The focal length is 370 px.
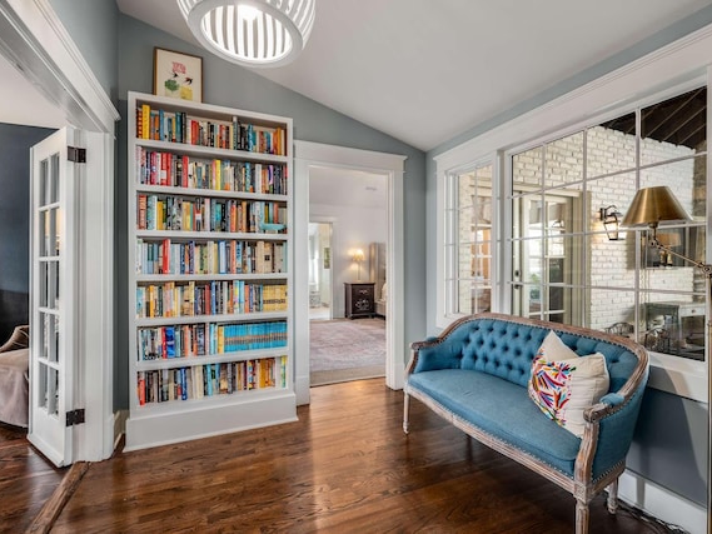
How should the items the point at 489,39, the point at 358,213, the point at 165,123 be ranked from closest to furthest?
the point at 489,39 < the point at 165,123 < the point at 358,213

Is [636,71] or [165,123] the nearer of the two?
[636,71]

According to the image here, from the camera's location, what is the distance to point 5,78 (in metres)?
2.55

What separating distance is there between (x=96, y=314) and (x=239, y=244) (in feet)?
3.30

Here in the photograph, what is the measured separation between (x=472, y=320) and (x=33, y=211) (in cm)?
323

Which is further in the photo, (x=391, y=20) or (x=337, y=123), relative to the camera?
(x=337, y=123)

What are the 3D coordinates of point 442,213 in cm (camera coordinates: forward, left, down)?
(353, -82, -51)

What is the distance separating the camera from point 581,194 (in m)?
2.39

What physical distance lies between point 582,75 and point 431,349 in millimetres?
2002

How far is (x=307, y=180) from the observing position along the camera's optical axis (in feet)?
10.7

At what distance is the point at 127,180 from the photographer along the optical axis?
8.52ft

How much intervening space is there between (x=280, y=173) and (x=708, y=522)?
309cm

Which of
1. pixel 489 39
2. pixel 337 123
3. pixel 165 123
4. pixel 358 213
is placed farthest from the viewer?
pixel 358 213

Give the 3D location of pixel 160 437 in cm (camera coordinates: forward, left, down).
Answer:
(255, 135, 117)

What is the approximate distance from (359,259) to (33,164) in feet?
20.2

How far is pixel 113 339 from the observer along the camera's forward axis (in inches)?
99.9

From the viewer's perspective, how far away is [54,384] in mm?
2365

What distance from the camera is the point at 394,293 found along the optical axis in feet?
11.9

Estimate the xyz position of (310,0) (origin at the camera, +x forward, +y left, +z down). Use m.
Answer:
(1.03, 0.12, -0.74)

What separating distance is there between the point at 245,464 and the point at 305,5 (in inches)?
93.9

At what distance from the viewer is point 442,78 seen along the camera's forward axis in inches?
101

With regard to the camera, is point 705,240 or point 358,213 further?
point 358,213

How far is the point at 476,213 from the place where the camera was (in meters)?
3.26
